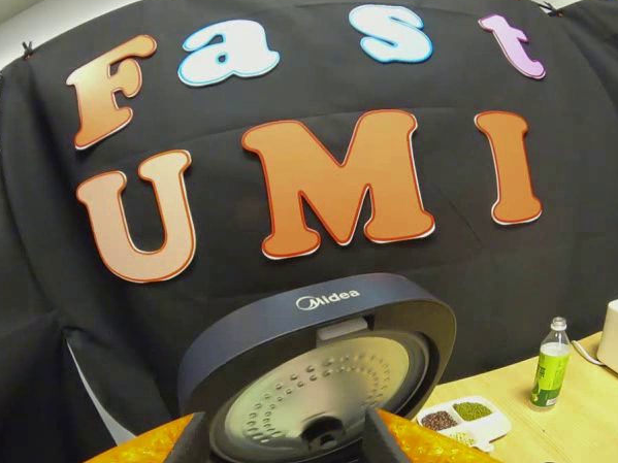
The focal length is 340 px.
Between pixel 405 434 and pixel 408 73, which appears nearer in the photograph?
pixel 405 434

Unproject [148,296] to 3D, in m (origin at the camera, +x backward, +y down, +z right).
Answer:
(-0.684, 0.163, -0.372)

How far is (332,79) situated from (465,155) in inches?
12.80

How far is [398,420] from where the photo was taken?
11.6cm

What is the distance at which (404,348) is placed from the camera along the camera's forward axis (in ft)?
0.744

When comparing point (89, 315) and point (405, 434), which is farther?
point (89, 315)

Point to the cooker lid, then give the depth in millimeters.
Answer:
[327, 387], 222 millimeters

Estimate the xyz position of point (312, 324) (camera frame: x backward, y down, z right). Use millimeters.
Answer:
(-165, 55, 2)

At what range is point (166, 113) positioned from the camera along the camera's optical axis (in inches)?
25.39

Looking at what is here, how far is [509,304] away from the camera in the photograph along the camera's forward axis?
25.28 inches

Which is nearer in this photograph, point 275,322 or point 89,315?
point 275,322

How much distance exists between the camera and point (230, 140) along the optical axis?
63.3cm

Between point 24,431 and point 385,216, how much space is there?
38.06 inches

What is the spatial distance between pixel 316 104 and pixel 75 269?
29.25 inches

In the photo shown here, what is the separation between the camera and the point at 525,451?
34.7cm

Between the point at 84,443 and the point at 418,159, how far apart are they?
1.185 m

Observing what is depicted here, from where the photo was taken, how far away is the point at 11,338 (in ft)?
1.613

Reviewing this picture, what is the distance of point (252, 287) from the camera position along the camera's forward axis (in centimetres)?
65.8
